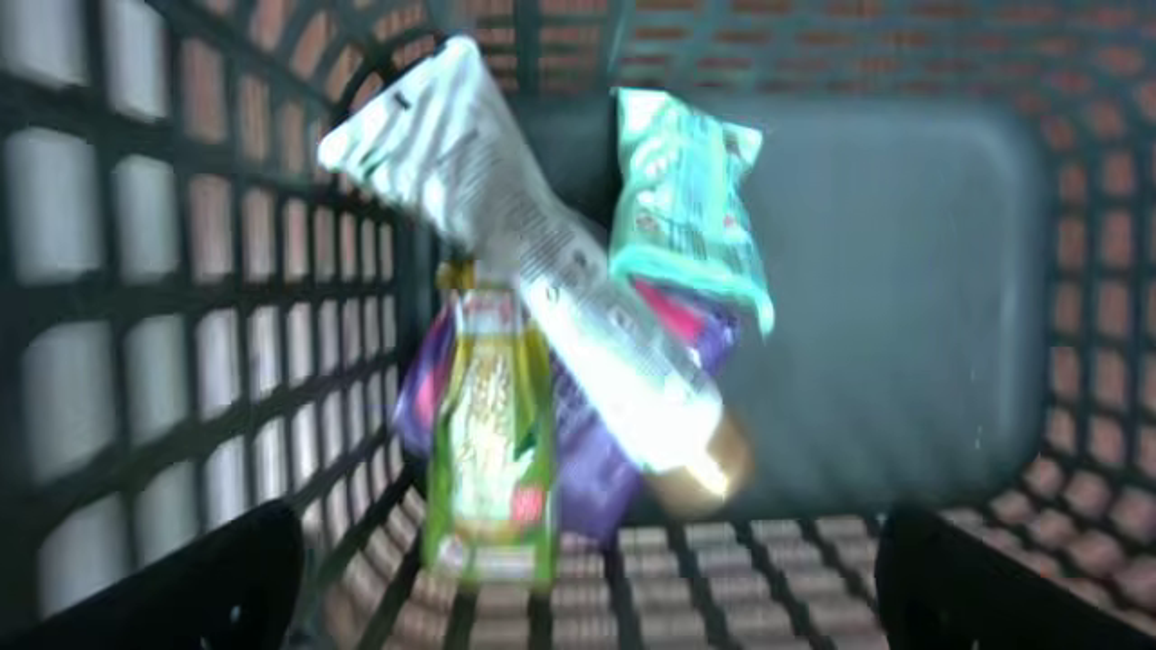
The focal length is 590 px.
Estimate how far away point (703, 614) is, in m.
0.290
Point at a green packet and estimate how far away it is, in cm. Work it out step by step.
Position in the image: (492, 517)
Endpoints: (434, 433), (553, 439)
Apparent span = √((553 - 434)² + (439 - 433)²) = 119 px
Actual span ≈ 5.8 cm
Depth = focal length · actual span / apparent span = 590 · 5.8 / 119 = 28.8 cm
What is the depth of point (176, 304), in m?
0.169
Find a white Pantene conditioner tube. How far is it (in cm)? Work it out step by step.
Position in the image: (430, 147)
Endpoints: (387, 89), (717, 504)
Apparent span = √((717 - 387)² + (504 - 89)²) = 530 px
Actual span ≈ 25.5 cm
Depth = focal length · actual span / apparent span = 590 · 25.5 / 530 = 28.4 cm
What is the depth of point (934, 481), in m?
0.368
